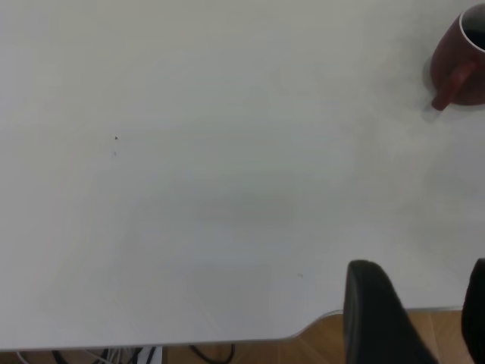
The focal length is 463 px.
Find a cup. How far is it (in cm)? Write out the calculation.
Position in the image: (458, 65)
Edges: (457, 18), (457, 104)
Size in the image = 104 - 18 = 86 px
True size ≈ 10.2 cm
Depth = focal length · true size / size in the image = 463 · 10.2 / 86 = 54.9 cm
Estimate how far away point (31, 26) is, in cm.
62.2
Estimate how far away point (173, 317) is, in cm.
46.4
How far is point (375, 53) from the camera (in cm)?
60.3
